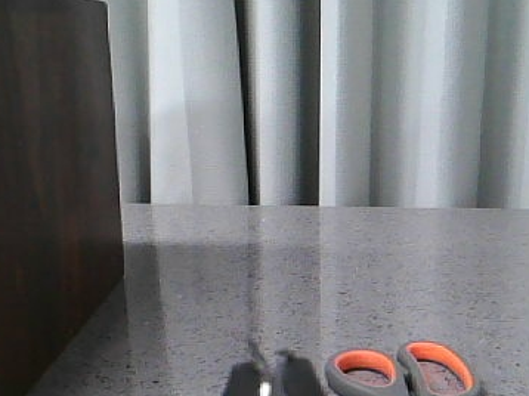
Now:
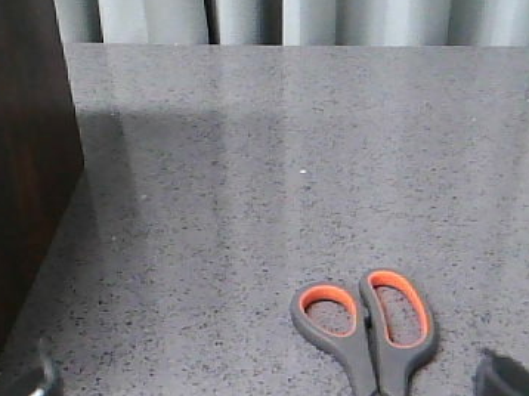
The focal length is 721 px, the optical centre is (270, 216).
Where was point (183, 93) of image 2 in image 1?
[223, 234]
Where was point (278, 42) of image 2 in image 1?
[315, 204]
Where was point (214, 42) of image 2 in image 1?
[254, 204]
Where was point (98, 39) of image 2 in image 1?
[147, 200]
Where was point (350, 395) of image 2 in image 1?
out of view
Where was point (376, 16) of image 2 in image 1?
[407, 182]
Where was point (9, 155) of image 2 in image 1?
[58, 211]
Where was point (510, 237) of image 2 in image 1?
out of view
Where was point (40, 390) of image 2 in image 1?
on the gripper
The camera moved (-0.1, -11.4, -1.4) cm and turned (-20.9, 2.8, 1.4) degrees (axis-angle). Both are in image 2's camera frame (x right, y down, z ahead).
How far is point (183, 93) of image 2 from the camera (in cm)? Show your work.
Match in image 1: (223, 234)
Lens distortion: small
Corrected for the turn = (223, 234) rotated by (20.9, -2.8, -1.4) degrees = (180, -38)
Shift in y = -38 - 93 = -131 px
Pixels from centre = -38 - 216 = -254 px
Depth = (focal length * move down - pixels from centre * move ahead) / shift = (721 * (-11.4) - (-254) * (-1.4)) / (-131) = (-8219.4 - 355.6) / (-131) = -8575 / (-131) = 65.5 cm
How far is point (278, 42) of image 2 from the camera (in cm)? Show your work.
Match in image 1: (315, 204)
Lens distortion: small
Corrected for the turn = (315, 204) rotated by (20.9, -2.8, -1.4) degrees = (278, -74)
Shift in y = -74 - 42 = -116 px
Pixels from centre = -74 - 216 = -290 px
Depth = (focal length * move down - pixels from centre * move ahead) / shift = (721 * (-11.4) - (-290) * (-1.4)) / (-116) = (-8219.4 - 406) / (-116) = -8625.4 / (-116) = 74.4 cm
